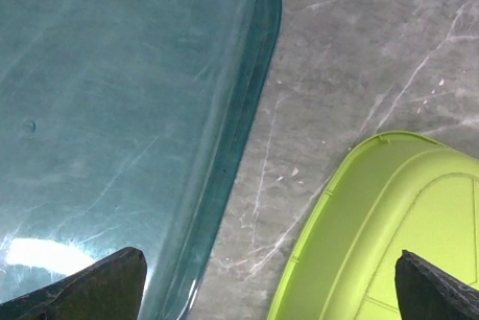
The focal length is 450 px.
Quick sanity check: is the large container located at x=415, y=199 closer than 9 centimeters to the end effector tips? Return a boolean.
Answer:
False
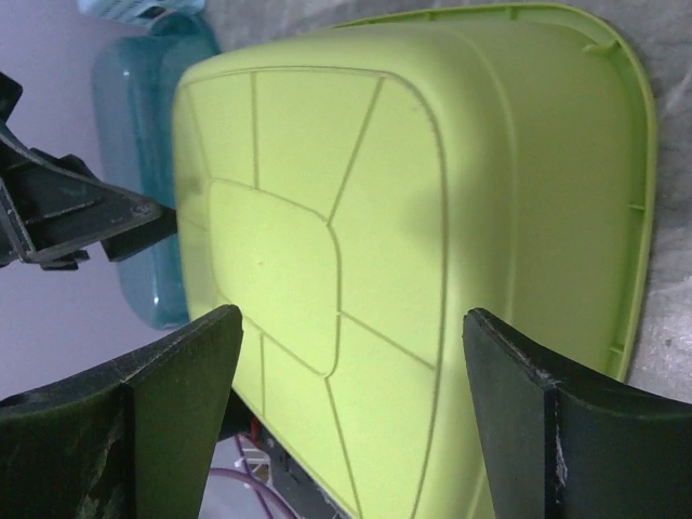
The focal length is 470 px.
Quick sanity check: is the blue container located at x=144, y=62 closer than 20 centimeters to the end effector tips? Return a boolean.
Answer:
False
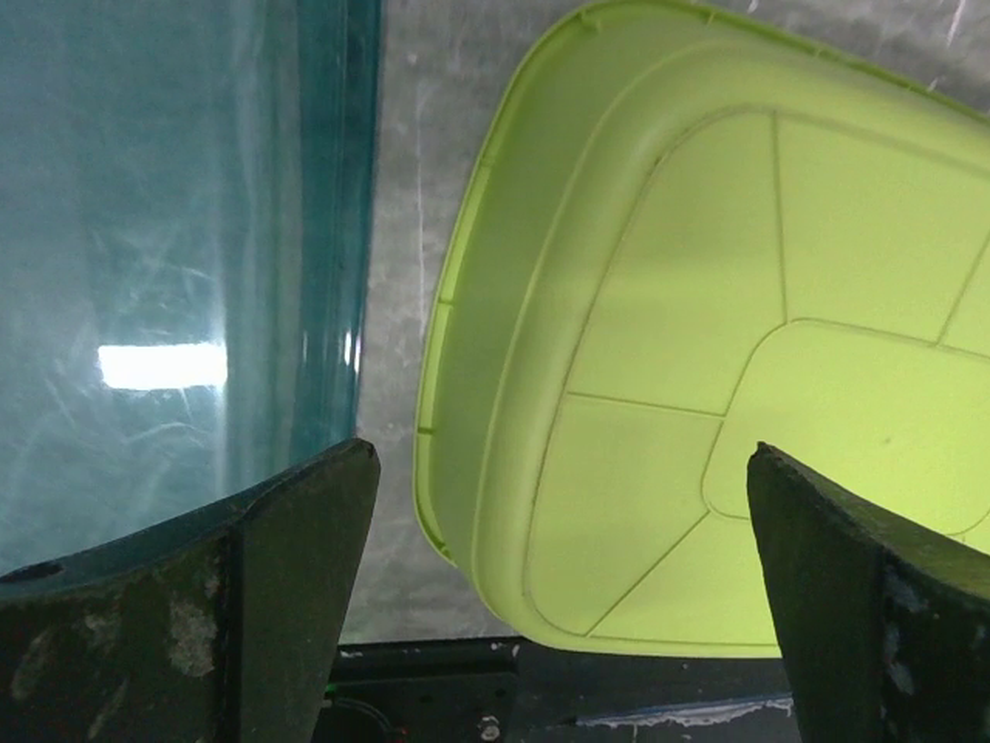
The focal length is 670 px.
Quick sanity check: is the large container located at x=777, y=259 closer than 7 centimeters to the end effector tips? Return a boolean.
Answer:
False
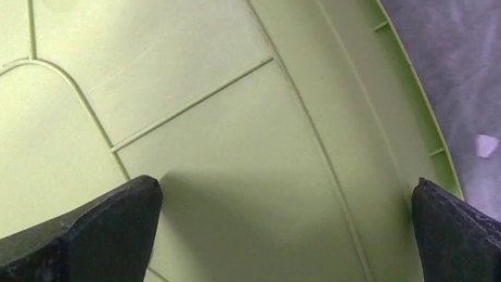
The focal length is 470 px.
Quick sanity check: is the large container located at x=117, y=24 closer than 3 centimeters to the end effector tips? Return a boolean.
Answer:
False
